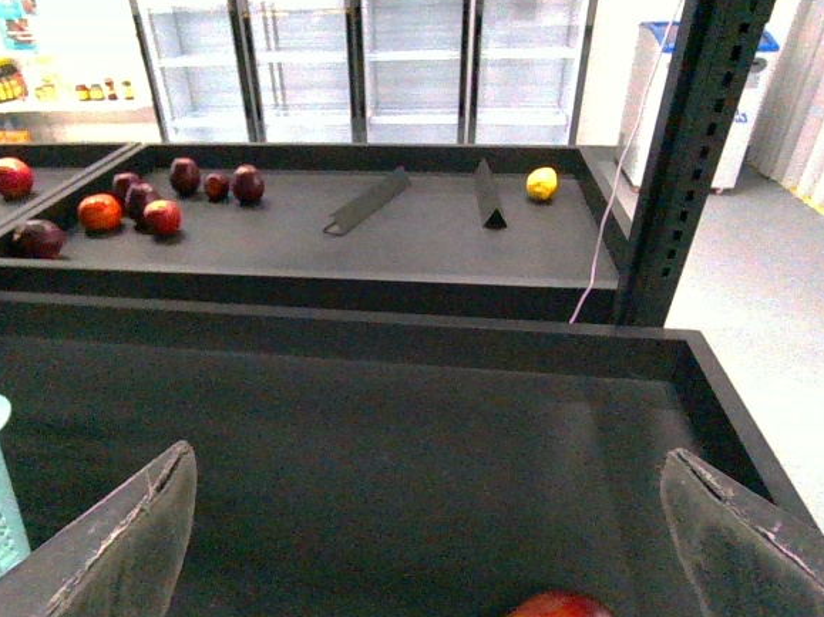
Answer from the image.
grip width for the red apple at <161, 215>:
7 cm
range to the yellow fruit at <544, 179>:
131 cm
